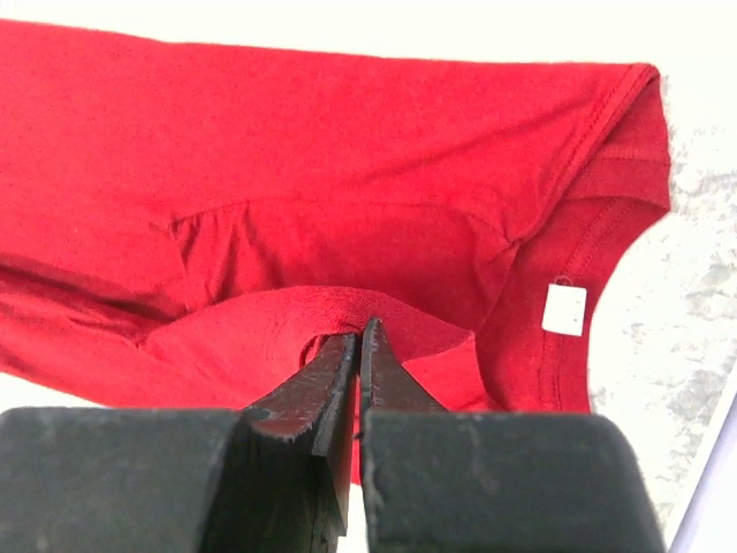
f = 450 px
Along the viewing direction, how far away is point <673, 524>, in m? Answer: 0.277m
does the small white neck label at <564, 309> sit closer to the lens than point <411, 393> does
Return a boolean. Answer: false
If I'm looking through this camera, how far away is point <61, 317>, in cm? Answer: 30.3cm
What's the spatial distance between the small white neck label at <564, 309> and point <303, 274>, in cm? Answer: 15.1cm
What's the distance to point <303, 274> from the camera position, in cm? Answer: 27.6cm
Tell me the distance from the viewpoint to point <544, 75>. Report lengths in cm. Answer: 22.2cm
